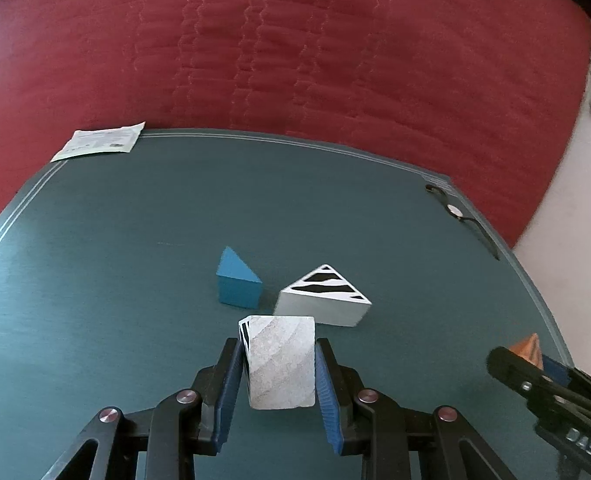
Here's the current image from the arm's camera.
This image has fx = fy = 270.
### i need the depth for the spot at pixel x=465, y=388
I'd say 15.5 centimeters.

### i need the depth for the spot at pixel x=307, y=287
I'd say 15.9 centimeters.

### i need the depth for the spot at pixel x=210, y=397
I'd say 7.0 centimeters.

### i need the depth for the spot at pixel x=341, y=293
I'd say 16.1 centimeters.

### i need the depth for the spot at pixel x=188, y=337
I'd say 14.5 centimeters.

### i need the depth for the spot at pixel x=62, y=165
I'd say 26.5 centimeters.

